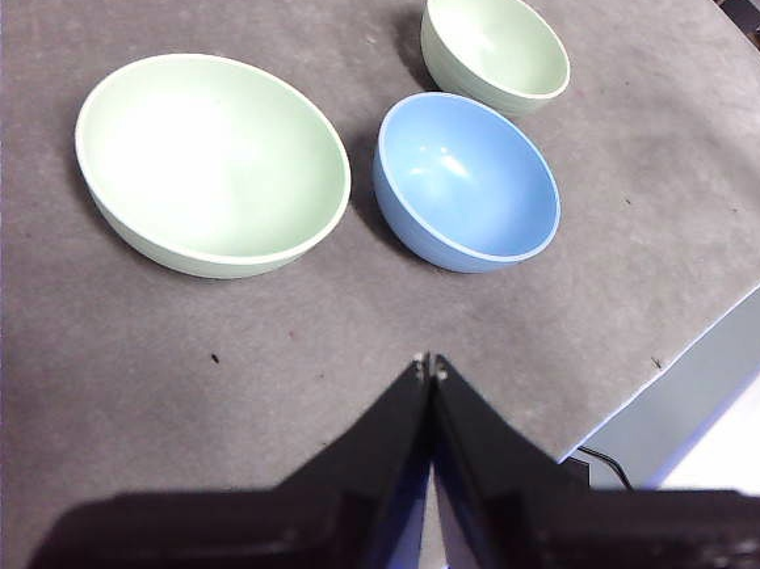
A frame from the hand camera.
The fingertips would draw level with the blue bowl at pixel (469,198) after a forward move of 31.8 cm.
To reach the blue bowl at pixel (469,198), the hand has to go right.
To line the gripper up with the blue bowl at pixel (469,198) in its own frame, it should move 3.0 cm right and 4.5 cm down.
